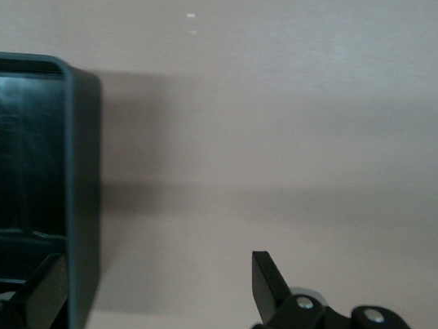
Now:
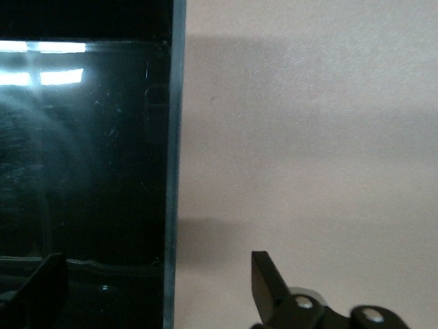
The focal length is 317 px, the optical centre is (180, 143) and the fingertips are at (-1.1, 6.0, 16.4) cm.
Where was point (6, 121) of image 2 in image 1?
out of view
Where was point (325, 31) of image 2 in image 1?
[207, 69]
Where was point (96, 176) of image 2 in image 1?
[49, 163]
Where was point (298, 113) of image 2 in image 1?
[192, 117]
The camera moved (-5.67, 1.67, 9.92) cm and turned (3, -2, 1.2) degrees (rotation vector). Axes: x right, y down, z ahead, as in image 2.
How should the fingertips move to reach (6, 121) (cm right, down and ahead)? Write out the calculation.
Same point in image 1: out of view, so can't triangulate
Estimated depth ~ 21.0 cm
Right of the camera = (x - centre x) * depth / focal length = (6 - 180) * 21.0 / 317 = -11.5 cm
Down from the camera = (y - centre y) * depth / focal length = (121 - 143) * 21.0 / 317 = -1.5 cm
From the fingertips = (right, down, depth) - fingertips = (-11.5, -1.5, 21.0) - (-1.1, 6.0, 16.4) = (-10.4, -7.5, 4.6) cm
Is that point where the fingertips would close? no
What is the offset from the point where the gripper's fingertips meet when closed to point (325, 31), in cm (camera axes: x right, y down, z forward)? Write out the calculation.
Same point in image 1: (207, 69)
Lens distortion: small
With the camera's turn undone = (207, 69) rotated by (-3, 2, -1.2) degrees = (216, 85)
Parallax in x = 216 - 325 = -109 px
Pixels from centre = 216 - 180 = 36 px
Depth = (focal length * move right - pixels from centre * move ahead) / parallax = (317 * (-5.67) - 36 * 9.92) / (-109) = (-1797.39 - 357.12) / (-109) = -2154.51 / (-109) = 19.8 cm
Right of the camera ~ 9.2 cm
Down from the camera ~ -7.1 cm
From the fingertips = (right, down, depth) - fingertips = (9.2, -7.1, 19.8) - (-1.1, 6.0, 16.4) = (10.3, -13.1, 3.4) cm
Is that point where the fingertips would close? no
